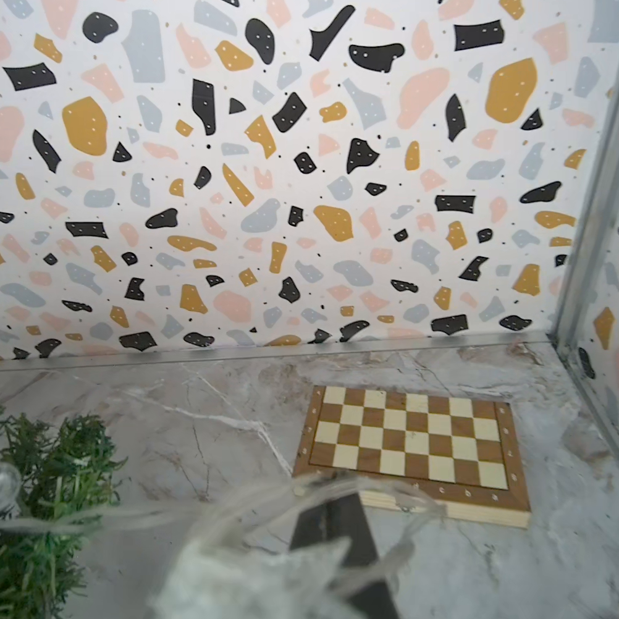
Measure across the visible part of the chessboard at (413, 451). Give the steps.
Real size ≈ 23.7 cm
Opposite edges: (302, 436), (521, 466)
Apparent size = √((521 - 302)² + (466 - 436)²) = 221 px
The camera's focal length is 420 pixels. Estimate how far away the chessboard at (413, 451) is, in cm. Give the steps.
Depth = focal length · real size / apparent size = 420 · 23.7 / 221 = 45.0 cm
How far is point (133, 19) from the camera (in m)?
0.445
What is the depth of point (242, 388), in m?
0.586
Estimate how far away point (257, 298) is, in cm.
63.0
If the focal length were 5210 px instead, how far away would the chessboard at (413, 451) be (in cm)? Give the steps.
Depth = focal length · real size / apparent size = 5210 · 23.7 / 221 = 558.7 cm
